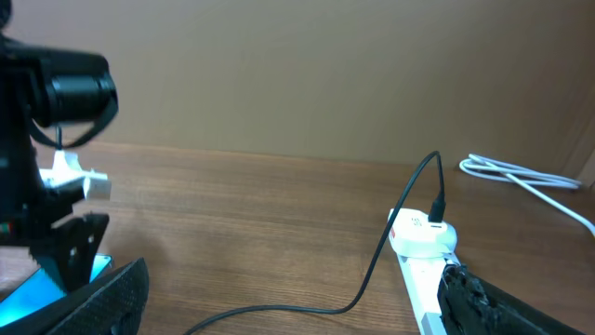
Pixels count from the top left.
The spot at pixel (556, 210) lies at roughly 502 mm from the camera.
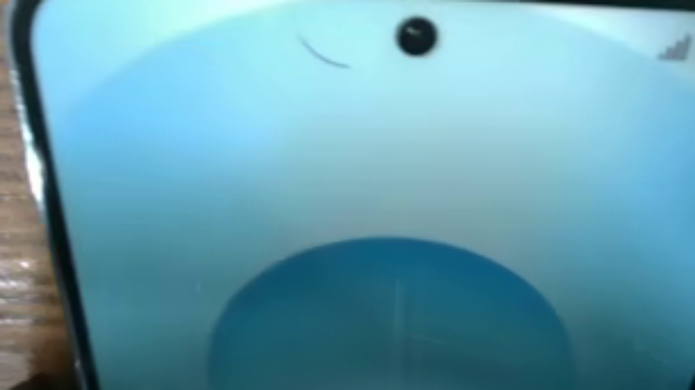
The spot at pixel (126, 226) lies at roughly 74 mm from the camera.
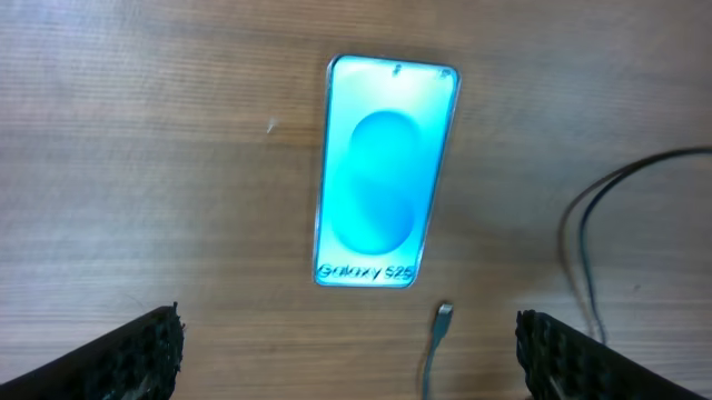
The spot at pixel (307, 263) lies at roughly 245 mm from the camera.
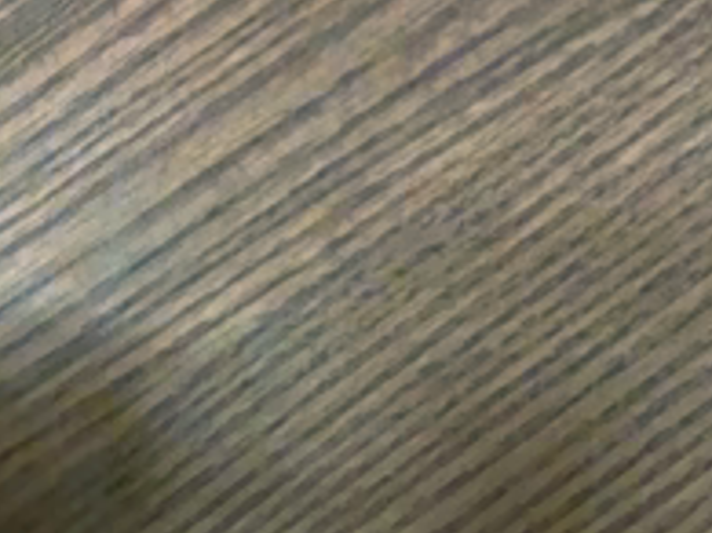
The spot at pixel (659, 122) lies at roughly 112 mm from the camera.
